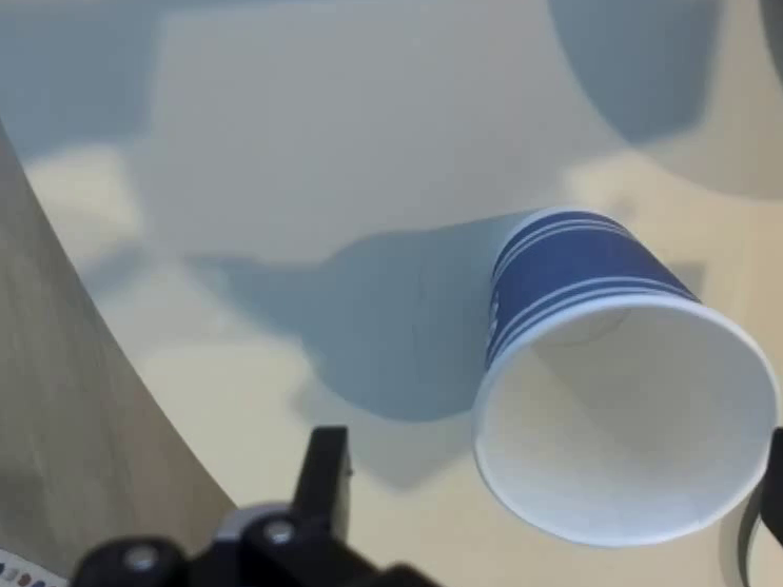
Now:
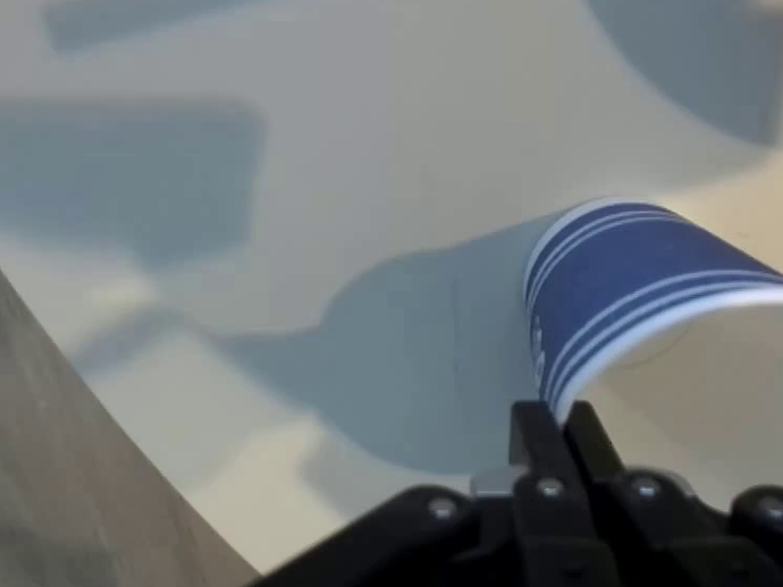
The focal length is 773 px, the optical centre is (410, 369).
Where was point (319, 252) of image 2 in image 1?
[324, 217]
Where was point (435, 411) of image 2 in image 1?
[400, 363]
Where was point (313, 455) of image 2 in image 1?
[301, 387]
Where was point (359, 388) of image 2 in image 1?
[340, 335]
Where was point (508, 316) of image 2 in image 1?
[471, 291]
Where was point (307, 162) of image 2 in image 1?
[325, 141]
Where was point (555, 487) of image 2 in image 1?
on the gripper
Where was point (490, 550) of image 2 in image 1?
on the gripper
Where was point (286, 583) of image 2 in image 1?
on the gripper
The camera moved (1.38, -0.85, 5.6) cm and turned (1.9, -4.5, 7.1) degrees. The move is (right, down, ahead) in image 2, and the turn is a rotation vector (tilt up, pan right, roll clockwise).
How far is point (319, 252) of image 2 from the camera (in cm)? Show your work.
Same point in image 1: (324, 217)
Lens distortion: small
Without the rotation = (324, 217) rotated by (-1.9, 4.5, -7.1) degrees = (369, 252)
Shift in x = 369 - 319 = 50 px
Pixels from centre = 369 - 410 = -41 px
Depth = (focal length * move right - pixels from centre * move ahead) / shift = (773 * 1.38 - (-41) * 5.6) / 50 = (1066.74 - (-229.6)) / 50 = 1296.34 / 50 = 25.9 cm
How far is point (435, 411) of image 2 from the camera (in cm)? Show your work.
Same point in image 1: (400, 363)
Lens distortion: small
Without the rotation = (400, 363) rotated by (-1.9, 4.5, -7.1) degrees = (462, 386)
Shift in x = 462 - 435 = 27 px
Pixels from centre = 462 - 410 = 52 px
Depth = (focal length * move right - pixels from centre * move ahead) / shift = (773 * 1.38 - 52 * 5.6) / 27 = (1066.74 - 291.2) / 27 = 775.54 / 27 = 28.7 cm
